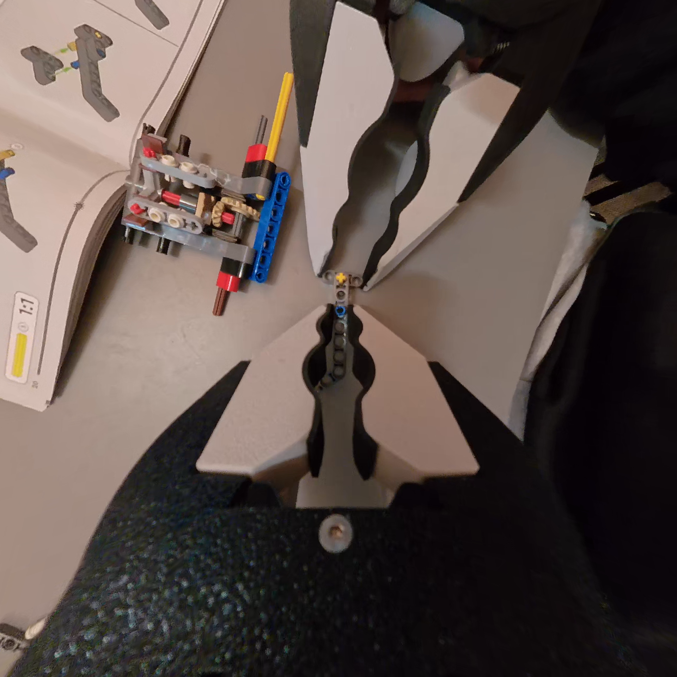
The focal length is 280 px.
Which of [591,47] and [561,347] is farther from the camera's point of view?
[561,347]

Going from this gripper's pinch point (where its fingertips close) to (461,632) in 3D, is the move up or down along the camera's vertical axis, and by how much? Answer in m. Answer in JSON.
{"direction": "down", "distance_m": 0.056}

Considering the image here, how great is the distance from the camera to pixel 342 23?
0.295ft

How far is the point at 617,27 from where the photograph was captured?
0.138 m

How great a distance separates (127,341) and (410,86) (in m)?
0.199

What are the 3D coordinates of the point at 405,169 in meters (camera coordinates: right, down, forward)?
(0.039, -0.097, 0.163)

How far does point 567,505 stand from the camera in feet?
0.679

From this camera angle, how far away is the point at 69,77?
138mm

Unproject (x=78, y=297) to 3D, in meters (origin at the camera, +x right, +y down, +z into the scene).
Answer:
(-0.126, -0.020, 0.138)

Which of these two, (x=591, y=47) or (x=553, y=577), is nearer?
(x=553, y=577)

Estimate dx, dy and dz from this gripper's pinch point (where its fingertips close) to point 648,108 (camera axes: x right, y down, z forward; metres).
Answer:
(0.169, -0.112, 0.003)

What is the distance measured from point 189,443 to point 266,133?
166 mm

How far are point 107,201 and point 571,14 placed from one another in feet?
0.615

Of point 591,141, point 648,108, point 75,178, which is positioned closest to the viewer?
point 75,178

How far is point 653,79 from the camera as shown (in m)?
0.145

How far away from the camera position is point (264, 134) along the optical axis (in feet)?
0.474

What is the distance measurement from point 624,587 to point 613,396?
0.370 ft

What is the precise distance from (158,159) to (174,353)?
0.095 metres

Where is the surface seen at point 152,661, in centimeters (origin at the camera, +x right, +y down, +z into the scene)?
(-2.4, 4.3, 3.7)

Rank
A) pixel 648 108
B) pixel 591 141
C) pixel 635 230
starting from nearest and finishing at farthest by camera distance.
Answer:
1. pixel 648 108
2. pixel 591 141
3. pixel 635 230

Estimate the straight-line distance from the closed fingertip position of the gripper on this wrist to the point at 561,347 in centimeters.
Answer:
20.5

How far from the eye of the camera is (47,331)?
13.5cm

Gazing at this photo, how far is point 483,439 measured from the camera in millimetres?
71

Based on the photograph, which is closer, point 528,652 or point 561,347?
point 528,652

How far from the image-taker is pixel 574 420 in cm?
21.1

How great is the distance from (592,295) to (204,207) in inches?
11.45

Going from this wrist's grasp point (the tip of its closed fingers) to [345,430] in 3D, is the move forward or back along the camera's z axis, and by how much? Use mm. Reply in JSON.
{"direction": "forward", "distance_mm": 21}
